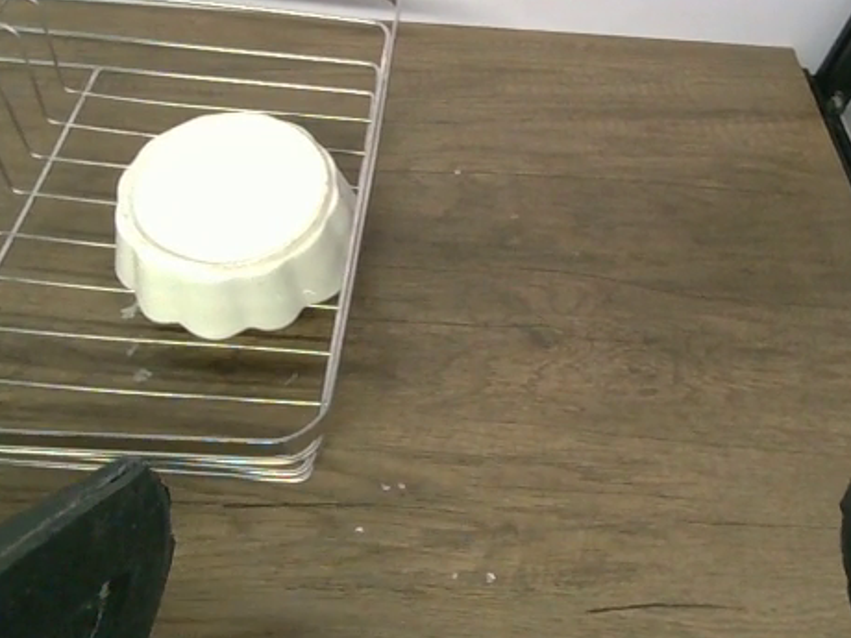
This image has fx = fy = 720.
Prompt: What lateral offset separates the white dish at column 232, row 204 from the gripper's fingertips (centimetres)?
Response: Left by 14.6 cm

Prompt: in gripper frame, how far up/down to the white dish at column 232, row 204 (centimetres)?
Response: Down by 7.2 cm

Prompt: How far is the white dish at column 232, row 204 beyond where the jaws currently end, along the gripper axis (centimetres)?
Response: 28.5 cm

